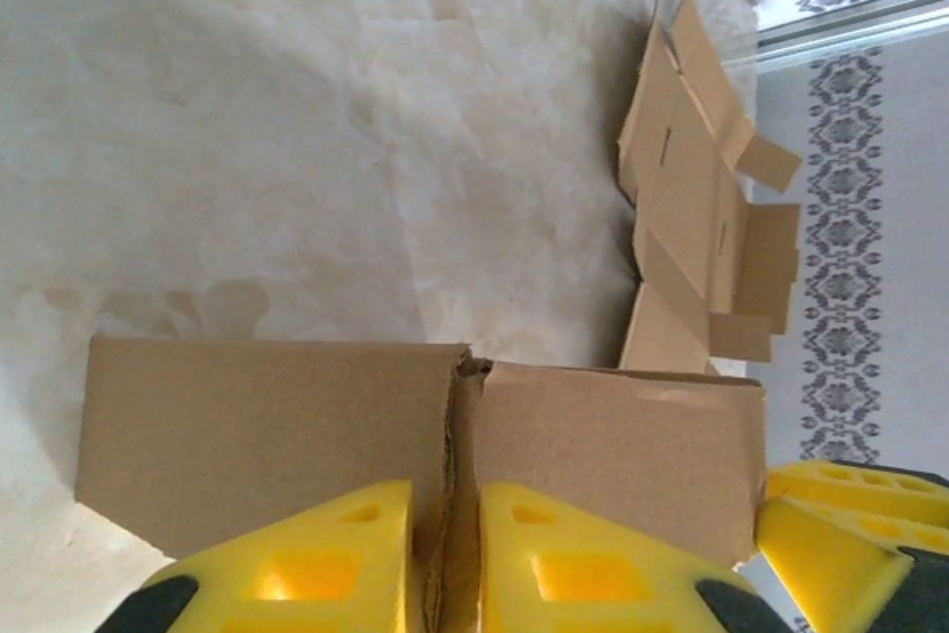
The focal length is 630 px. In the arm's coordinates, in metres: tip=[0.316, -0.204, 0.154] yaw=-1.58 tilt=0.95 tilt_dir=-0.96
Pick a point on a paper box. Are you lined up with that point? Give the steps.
Paper box: at (258, 432)
Spot straight below the gripper: (276, 465)
Offset right in the image ≈ -0.001 m
Offset up in the image ≈ 0.007 m
Image right, in the arm's axes = (cos(yaw), sin(yaw)) = (cos(-1.58), sin(-1.58)) = (-0.009, -1.000)
Image up, in the arm's axes = (-sin(yaw), cos(yaw)) = (1.000, -0.009)
Move = offset right × image right + offset up × image up = -0.001 × (-0.009, -1.000) + 0.007 × (1.000, -0.009) = (0.007, 0.001) m
New position = tip + move = (0.316, -0.204) + (0.007, 0.001) = (0.323, -0.203) m
Distance to move = √(0.007² + 0.001²) = 0.007 m
Lined up (within 0.02 m)? 0.007 < 0.02, so yes
